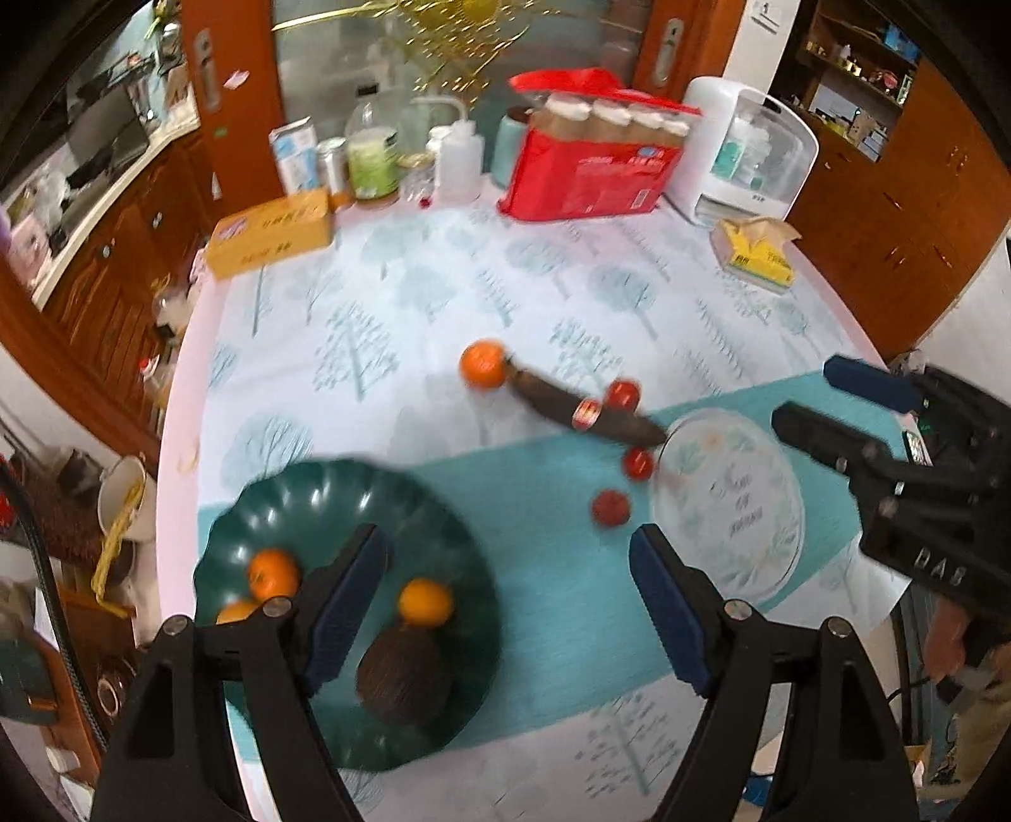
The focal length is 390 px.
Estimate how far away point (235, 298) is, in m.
0.388
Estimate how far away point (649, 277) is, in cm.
46.9
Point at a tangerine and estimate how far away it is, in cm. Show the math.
Position in the image: (483, 365)
Edge pixels: (477, 341), (488, 390)
Span in the image = √((488 - 477)² + (390 - 341)²) = 50 px
True span ≈ 4.5 cm
Depth = focal length × true span / span in the image = 390 × 4.5 / 50 = 35.1 cm
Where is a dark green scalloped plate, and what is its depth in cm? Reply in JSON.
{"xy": [303, 499], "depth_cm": 27.2}
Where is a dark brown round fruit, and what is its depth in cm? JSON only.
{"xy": [404, 670], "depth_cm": 19.4}
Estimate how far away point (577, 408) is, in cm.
32.0
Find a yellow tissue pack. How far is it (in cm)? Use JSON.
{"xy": [752, 253], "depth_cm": 47.0}
